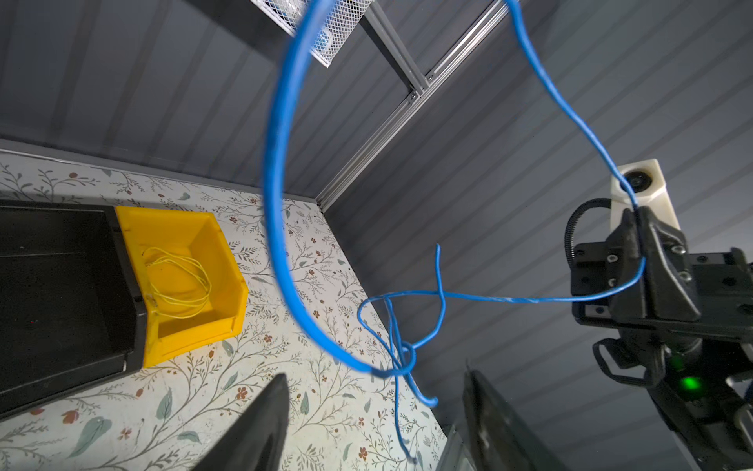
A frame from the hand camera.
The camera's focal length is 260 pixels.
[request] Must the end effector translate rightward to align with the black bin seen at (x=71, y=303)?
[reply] no
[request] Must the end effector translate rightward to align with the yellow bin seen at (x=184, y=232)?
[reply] no
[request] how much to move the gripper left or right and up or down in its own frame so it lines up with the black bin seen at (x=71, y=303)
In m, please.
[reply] 0.348 m left, 0.113 m down
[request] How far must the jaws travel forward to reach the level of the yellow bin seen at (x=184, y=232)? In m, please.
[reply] about 0.314 m
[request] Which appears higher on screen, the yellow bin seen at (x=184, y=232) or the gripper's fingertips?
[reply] the yellow bin seen at (x=184, y=232)
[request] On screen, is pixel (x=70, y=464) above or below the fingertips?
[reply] below
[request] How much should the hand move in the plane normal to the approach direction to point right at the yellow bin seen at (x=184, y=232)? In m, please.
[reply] 0.296 m left, 0.093 m down
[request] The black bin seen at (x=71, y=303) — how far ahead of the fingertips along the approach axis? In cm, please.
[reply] about 18.2 cm
